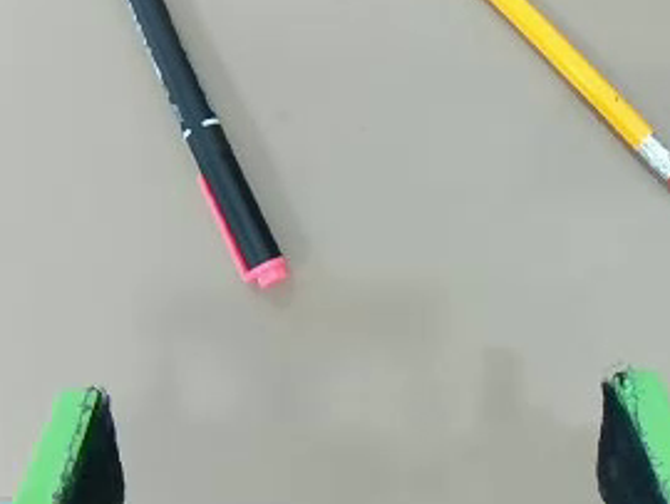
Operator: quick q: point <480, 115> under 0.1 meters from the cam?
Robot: no
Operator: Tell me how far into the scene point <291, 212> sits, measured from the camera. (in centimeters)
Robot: 25.5 centimeters.
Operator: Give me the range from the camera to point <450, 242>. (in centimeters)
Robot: Its depth is about 24.9 centimeters.
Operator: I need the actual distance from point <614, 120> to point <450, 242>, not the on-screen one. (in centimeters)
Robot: That's roughly 5.7 centimeters.
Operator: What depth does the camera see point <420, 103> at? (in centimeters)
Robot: 25.1 centimeters from the camera.
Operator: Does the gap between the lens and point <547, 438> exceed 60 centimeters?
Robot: no
